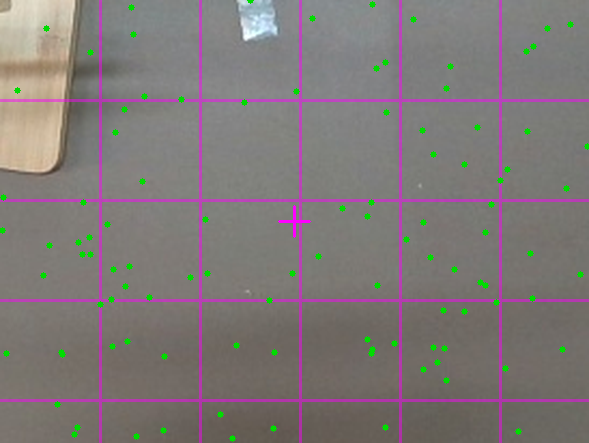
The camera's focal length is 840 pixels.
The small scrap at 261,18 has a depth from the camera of 575 mm.
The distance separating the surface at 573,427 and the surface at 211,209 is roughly 299 mm.
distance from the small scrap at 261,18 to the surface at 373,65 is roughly 84 mm
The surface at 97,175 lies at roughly 585 mm from the camera.
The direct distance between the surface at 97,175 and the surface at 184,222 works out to 69 mm.
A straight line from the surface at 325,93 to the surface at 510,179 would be 142 mm long.
